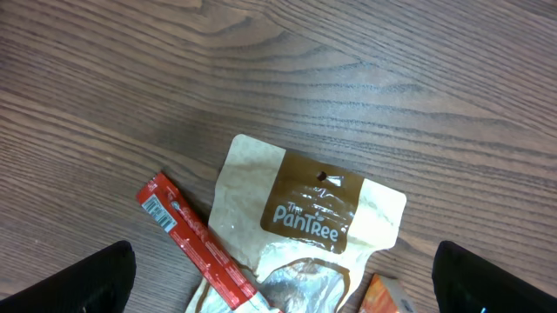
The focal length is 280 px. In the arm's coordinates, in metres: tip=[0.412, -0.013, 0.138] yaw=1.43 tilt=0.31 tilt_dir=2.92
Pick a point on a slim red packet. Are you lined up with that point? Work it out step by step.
Slim red packet: pixel (161, 200)
Where the gripper would land: (273, 175)
Offset right in the picture ≈ -0.093 m
Offset up in the picture ≈ -0.023 m
Picture right, in the arm's axes = (cos(yaw), sin(yaw)) = (cos(1.43), sin(1.43)) = (0.140, 0.990)
Picture up, in the arm's axes = (-sin(yaw), cos(yaw)) = (-0.990, 0.140)
Move = offset right × picture right + offset up × picture up = -0.093 × (0.140, 0.990) + (-0.023) × (-0.990, 0.140) = (0.010, -0.095) m
Target = tip + move = (0.412, -0.013) + (0.010, -0.095) = (0.422, -0.108) m
Length of the move = √(0.010² + (-0.095)²) = 0.096 m
Lined up (within 0.02 m)? 0.096 ≥ 0.02, so no
